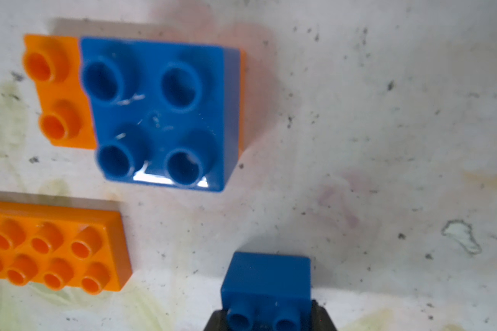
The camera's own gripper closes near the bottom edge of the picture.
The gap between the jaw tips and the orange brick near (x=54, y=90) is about 101 millimeters.
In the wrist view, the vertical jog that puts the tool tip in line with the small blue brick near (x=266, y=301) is 14 millimeters up.
